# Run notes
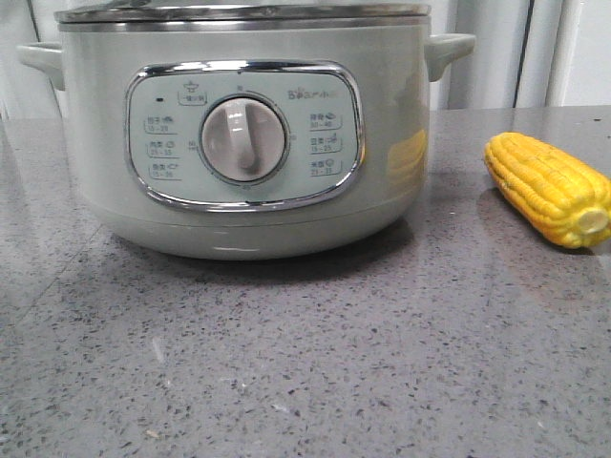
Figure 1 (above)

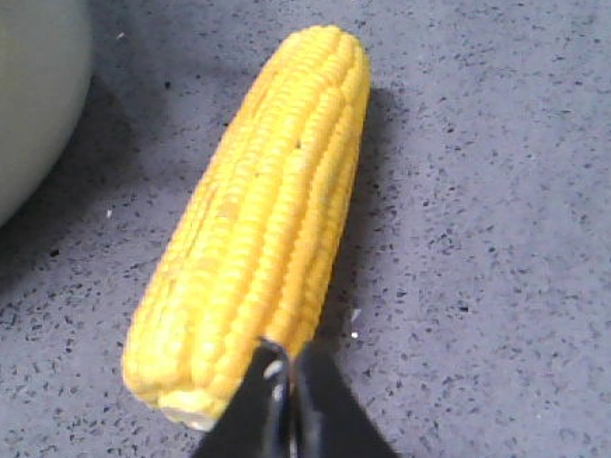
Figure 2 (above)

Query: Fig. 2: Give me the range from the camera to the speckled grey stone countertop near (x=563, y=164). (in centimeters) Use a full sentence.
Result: From the lens, the speckled grey stone countertop near (x=563, y=164) is about 26.2 cm away.
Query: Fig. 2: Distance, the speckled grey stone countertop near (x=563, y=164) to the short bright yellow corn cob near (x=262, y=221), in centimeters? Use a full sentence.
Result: The speckled grey stone countertop near (x=563, y=164) and the short bright yellow corn cob near (x=262, y=221) sit about 13.1 cm from each other.
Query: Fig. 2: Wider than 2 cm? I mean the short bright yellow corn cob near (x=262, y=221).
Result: yes
